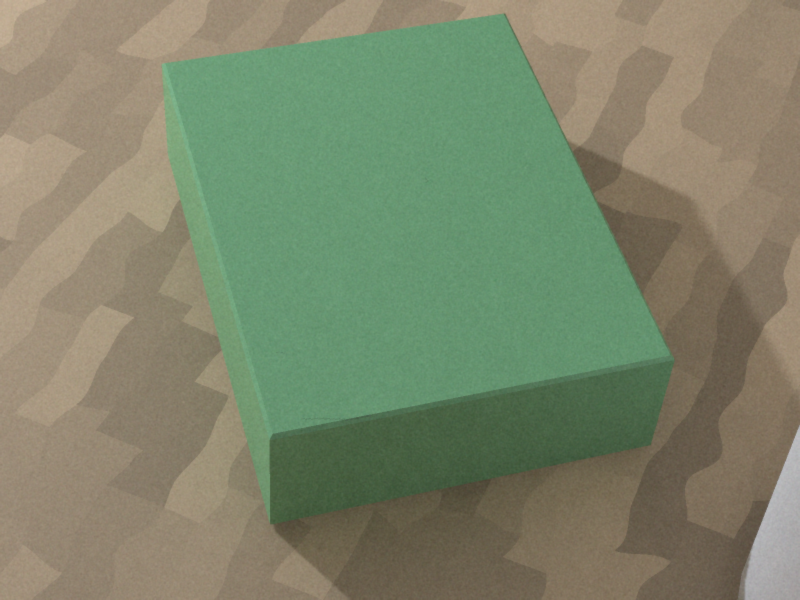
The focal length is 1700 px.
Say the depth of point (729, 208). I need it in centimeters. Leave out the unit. 41.9
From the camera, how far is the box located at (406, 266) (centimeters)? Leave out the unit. 35.9
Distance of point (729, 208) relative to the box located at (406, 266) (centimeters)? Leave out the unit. 10.1
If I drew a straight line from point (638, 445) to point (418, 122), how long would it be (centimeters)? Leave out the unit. 8.8
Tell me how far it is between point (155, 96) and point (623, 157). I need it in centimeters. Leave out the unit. 12.0
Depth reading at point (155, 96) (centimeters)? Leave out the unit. 43.4
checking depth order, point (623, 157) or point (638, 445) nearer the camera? point (638, 445)
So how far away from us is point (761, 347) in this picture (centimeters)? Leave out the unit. 39.1
